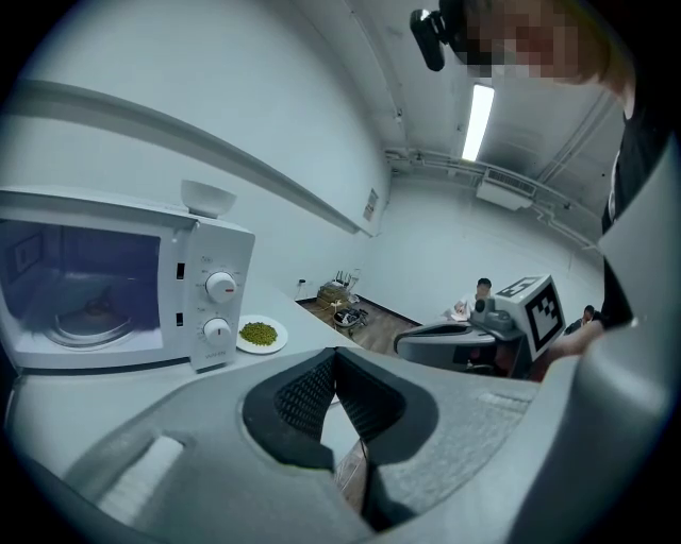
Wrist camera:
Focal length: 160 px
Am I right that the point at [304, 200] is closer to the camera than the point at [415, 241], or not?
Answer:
Yes
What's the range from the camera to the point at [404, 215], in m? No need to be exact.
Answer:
Approx. 3.1 m
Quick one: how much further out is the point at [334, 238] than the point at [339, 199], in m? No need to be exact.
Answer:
Approx. 0.4 m
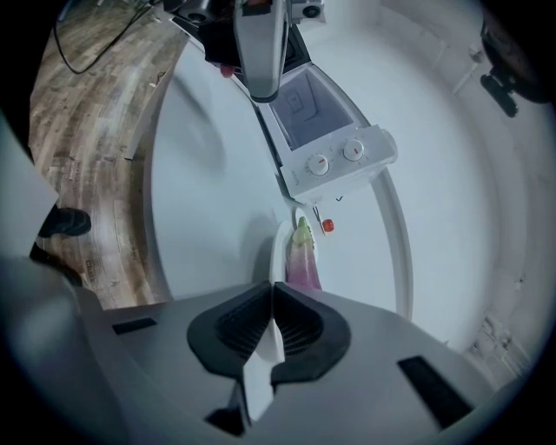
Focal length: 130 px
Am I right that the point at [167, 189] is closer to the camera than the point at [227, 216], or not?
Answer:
Yes
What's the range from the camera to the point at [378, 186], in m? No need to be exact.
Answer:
Approx. 1.1 m
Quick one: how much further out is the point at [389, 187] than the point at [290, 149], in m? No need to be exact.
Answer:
Approx. 0.7 m
